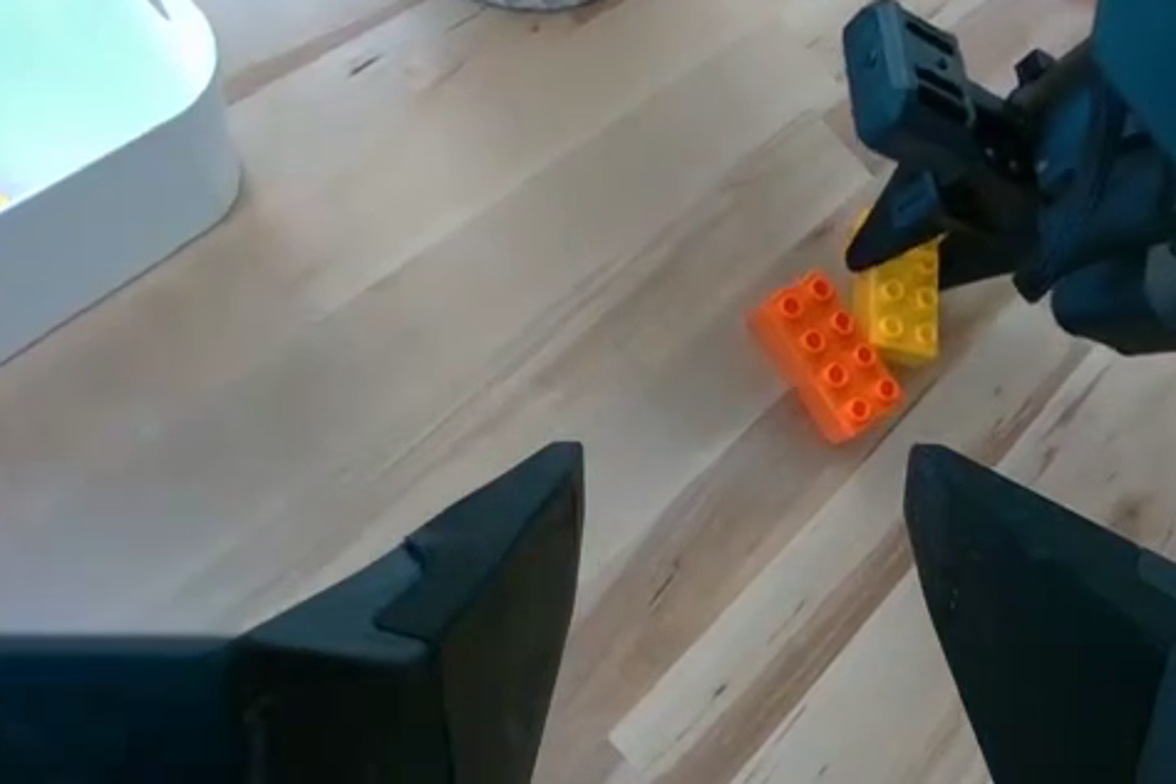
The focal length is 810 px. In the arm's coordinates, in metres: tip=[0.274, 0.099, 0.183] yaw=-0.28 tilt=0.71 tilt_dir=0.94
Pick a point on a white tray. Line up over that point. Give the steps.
White tray: at (48, 68)
Spot straight below the gripper: (562, 559)
Error right in the picture ≈ -0.192 m
Error up in the picture ≈ 0.164 m
Picture right, in the arm's axes = (cos(yaw), sin(yaw)) = (cos(-0.28), sin(-0.28)) = (0.961, -0.276)
Picture up, in the arm's axes = (-sin(yaw), cos(yaw)) = (0.276, 0.961)
Move = error right × picture right + error up × picture up = -0.192 × (0.961, -0.276) + 0.164 × (0.276, 0.961) = (-0.139, 0.211) m
New position = tip + move = (0.274, 0.099) + (-0.139, 0.211) = (0.135, 0.310) m
Length of the move = √((-0.139)² + 0.211²) = 0.253 m
Already lined up (within 0.02 m)? 0.253 ≥ 0.02, so no
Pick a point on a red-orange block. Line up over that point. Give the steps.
Red-orange block: at (805, 326)
Spot straight below the gripper: (562, 559)
Error right in the picture ≈ 0.091 m
Error up in the picture ≈ 0.091 m
Picture right, in the arm's axes = (cos(yaw), sin(yaw)) = (cos(-0.28), sin(-0.28)) = (0.961, -0.276)
Picture up, in the arm's axes = (-sin(yaw), cos(yaw)) = (0.276, 0.961)
Move = error right × picture right + error up × picture up = 0.091 × (0.961, -0.276) + 0.091 × (0.276, 0.961) = (0.113, 0.062) m
New position = tip + move = (0.274, 0.099) + (0.113, 0.062) = (0.387, 0.161) m
Length of the move = √(0.113² + 0.062²) = 0.129 m
Already lined up (within 0.02 m)? 0.129 ≥ 0.02, so no
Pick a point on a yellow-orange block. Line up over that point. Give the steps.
Yellow-orange block: at (896, 286)
Spot straight below the gripper: (562, 559)
Error right in the picture ≈ 0.126 m
Error up in the picture ≈ 0.107 m
Picture right, in the arm's axes = (cos(yaw), sin(yaw)) = (cos(-0.28), sin(-0.28)) = (0.961, -0.276)
Picture up, in the arm's axes = (-sin(yaw), cos(yaw)) = (0.276, 0.961)
Move = error right × picture right + error up × picture up = 0.126 × (0.961, -0.276) + 0.107 × (0.276, 0.961) = (0.151, 0.068) m
New position = tip + move = (0.274, 0.099) + (0.151, 0.068) = (0.425, 0.167) m
Length of the move = √(0.151² + 0.068²) = 0.166 m
Already lined up (within 0.02 m)? 0.166 ≥ 0.02, so no
